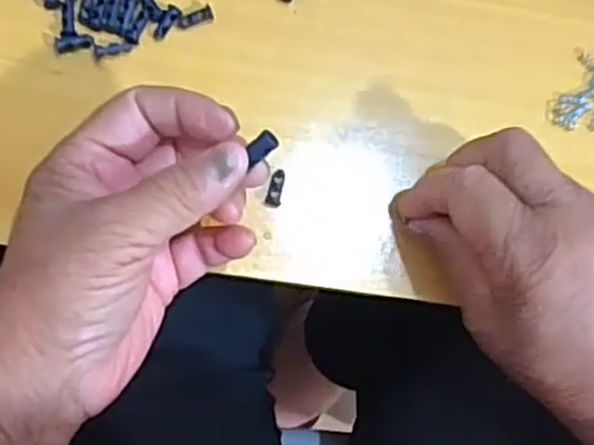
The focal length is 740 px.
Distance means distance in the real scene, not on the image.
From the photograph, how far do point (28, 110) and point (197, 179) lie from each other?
0.112 meters

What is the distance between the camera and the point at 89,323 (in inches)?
9.67

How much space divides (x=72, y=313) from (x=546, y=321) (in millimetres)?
176

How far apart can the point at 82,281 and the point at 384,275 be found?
0.149 meters

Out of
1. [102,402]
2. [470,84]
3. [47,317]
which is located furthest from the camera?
[470,84]

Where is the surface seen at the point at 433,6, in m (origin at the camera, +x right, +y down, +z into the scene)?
(0.066, -0.104, 0.366)

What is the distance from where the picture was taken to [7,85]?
326 mm

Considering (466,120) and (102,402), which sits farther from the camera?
(466,120)

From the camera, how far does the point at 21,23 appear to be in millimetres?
330

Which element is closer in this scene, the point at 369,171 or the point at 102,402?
the point at 102,402

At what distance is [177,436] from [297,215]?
114mm

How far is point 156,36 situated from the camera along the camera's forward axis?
1.108ft

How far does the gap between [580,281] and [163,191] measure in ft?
0.527

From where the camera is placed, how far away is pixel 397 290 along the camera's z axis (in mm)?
342

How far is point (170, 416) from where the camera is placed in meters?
0.330

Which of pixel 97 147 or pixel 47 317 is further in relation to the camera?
pixel 97 147

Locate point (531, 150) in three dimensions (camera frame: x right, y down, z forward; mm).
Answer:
(93, -29, 301)

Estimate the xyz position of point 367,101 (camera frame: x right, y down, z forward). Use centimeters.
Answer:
(3.3, -5.6, 35.2)

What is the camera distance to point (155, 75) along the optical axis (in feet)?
1.103

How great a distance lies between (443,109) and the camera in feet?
1.174

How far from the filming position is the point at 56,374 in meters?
0.245

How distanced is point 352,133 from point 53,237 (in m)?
0.154

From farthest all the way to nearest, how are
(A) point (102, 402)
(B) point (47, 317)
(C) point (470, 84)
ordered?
1. (C) point (470, 84)
2. (A) point (102, 402)
3. (B) point (47, 317)
